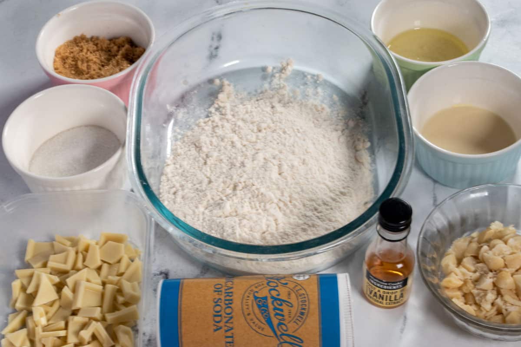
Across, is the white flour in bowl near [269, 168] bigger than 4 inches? yes
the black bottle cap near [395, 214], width around 1.0 inches
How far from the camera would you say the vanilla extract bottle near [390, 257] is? around 26.0 inches
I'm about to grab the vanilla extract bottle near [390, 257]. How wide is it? around 1.4 inches
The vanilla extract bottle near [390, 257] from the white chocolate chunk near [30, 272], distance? around 11.3 inches
